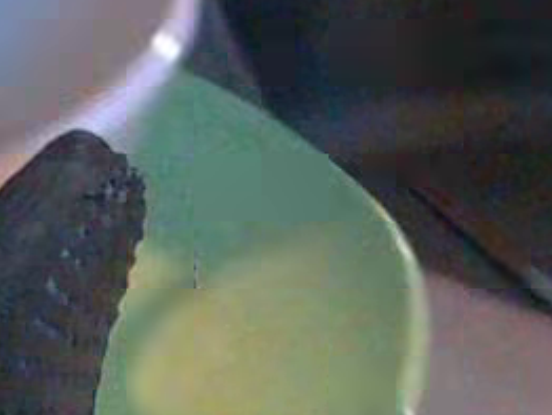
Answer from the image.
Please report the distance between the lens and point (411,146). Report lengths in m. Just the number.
0.548
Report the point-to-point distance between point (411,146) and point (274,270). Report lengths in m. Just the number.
0.378
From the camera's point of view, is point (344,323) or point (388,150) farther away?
point (388,150)
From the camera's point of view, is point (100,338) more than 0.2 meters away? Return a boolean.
false
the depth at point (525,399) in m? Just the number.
0.177
